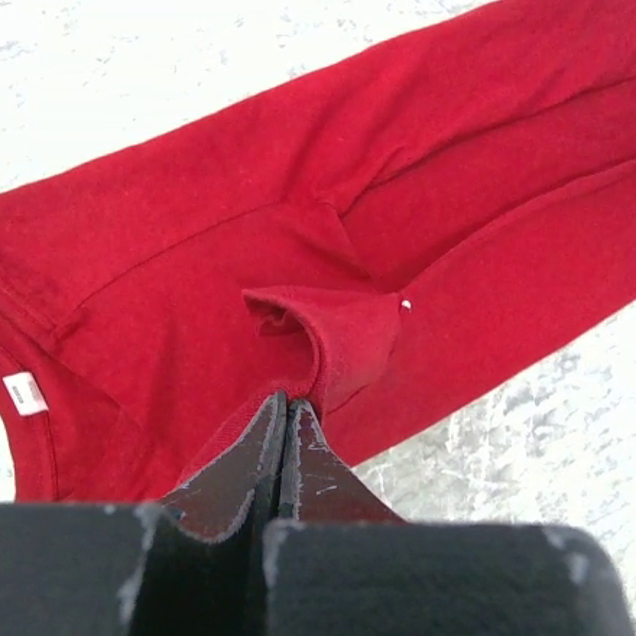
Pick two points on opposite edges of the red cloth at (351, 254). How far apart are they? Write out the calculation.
Physical size ≈ 26.5 cm
Edges: (285, 84), (420, 429)
Size in pixels = √((420 - 285)² + (429 - 84)²) = 370 px
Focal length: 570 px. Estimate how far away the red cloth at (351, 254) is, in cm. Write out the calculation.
Distance from the camera = focal length · physical size / size in pixels = 570 · 26.5 / 370 = 40.8 cm
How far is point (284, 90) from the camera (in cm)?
40.4
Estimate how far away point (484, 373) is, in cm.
41.9
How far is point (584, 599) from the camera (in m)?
0.030
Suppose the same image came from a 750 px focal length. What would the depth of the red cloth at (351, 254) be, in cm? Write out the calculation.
Distance from the camera = focal length · physical size / size in pixels = 750 · 26.5 / 370 = 53.7 cm
